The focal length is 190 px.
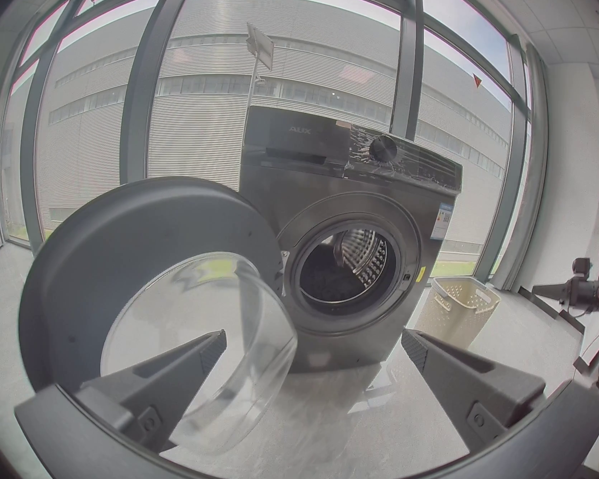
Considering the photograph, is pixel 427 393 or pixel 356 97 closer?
pixel 427 393

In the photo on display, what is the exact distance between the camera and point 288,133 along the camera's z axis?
0.335 m

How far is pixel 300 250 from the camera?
0.440 metres

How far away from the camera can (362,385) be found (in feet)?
1.935

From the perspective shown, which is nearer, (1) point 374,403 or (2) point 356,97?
(1) point 374,403

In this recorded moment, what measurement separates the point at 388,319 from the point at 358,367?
28.4cm

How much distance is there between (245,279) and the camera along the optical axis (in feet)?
0.817

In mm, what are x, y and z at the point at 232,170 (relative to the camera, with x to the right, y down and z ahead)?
(-364, -375, 952)

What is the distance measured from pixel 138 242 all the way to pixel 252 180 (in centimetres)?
26.8

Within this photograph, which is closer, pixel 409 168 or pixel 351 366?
pixel 409 168

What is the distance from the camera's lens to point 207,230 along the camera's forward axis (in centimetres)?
20.0

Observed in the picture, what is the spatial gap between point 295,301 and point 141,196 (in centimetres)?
43.6

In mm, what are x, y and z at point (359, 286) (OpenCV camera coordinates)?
(208, 164, 620)

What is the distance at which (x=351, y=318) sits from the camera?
0.548 meters

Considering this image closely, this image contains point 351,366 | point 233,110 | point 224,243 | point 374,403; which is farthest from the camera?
point 233,110

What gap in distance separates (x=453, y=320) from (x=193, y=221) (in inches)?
37.14

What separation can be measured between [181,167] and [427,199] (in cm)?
115.2

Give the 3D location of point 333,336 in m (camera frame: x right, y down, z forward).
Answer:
(0.110, 0.319, 0.564)

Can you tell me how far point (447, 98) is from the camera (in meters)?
0.849

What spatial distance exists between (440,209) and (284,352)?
1.729ft

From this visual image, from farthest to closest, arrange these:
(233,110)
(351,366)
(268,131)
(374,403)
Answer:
1. (233,110)
2. (351,366)
3. (374,403)
4. (268,131)

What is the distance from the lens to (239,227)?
248mm

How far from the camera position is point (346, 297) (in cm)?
60.6
